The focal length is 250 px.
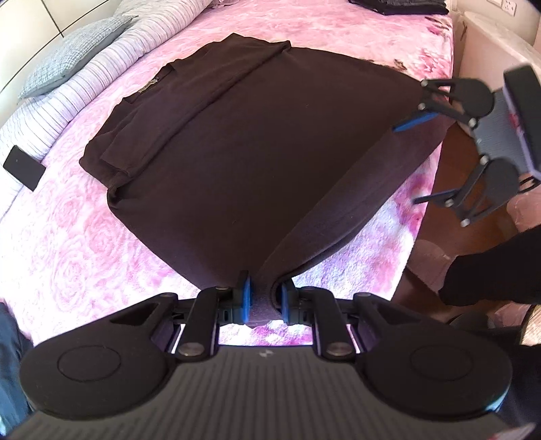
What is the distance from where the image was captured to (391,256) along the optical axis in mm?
240

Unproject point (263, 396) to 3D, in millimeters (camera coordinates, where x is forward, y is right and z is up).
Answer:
(45, -1, -37)

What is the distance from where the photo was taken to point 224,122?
1.081 ft

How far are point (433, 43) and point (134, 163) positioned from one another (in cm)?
66.9

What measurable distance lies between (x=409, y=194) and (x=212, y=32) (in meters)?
0.693

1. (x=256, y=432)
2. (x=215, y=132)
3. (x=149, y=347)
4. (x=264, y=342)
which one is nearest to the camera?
(x=256, y=432)

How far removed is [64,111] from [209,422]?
0.821 m

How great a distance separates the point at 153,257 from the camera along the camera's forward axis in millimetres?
297

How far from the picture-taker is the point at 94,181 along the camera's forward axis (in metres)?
0.395

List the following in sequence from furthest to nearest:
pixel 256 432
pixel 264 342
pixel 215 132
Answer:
pixel 215 132 → pixel 264 342 → pixel 256 432

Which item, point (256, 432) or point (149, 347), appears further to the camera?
point (149, 347)

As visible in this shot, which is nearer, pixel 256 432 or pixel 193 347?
pixel 256 432

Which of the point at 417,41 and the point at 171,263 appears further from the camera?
the point at 417,41

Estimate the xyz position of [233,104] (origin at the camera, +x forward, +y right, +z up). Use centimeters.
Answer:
(34.0, -5.1, 17.3)

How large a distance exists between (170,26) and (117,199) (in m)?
0.694

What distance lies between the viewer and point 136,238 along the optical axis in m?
0.316

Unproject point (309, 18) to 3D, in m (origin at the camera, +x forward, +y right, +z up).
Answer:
(0.516, 0.111, 0.556)

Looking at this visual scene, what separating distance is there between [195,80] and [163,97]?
6.5 centimetres

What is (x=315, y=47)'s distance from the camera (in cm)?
43.1

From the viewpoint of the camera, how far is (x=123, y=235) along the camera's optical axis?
1.063ft

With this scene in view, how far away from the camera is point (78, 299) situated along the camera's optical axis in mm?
298

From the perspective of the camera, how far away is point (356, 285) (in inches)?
9.26

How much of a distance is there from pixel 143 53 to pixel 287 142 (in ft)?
2.304
